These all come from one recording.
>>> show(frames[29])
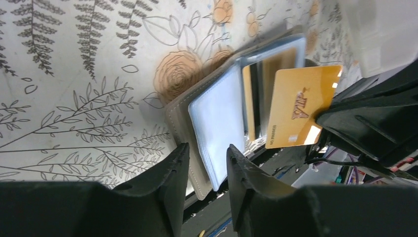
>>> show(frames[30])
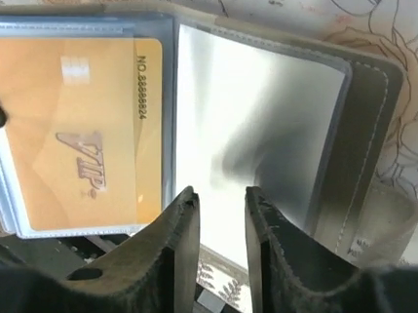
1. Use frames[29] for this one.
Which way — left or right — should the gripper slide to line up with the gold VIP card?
Right
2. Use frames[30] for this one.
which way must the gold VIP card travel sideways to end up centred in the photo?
Right
